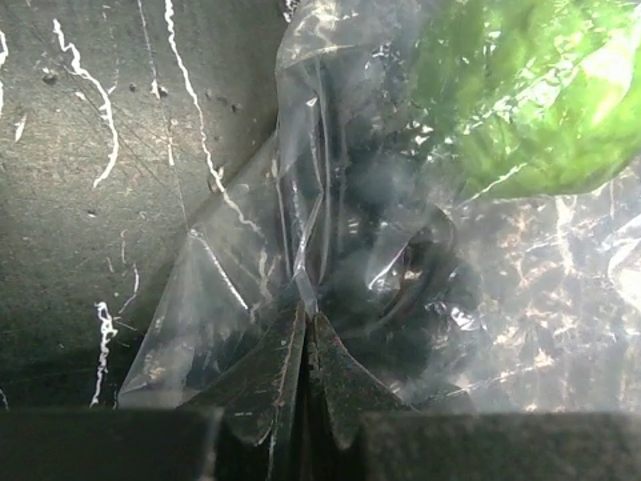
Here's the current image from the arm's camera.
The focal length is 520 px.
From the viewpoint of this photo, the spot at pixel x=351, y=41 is 15.9 cm away.
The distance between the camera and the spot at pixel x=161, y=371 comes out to 14.3 cm.
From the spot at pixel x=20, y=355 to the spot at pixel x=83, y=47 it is 7.7 cm.
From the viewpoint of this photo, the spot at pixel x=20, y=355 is 12.4 cm away.
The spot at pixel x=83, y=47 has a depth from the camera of 12.9 cm.
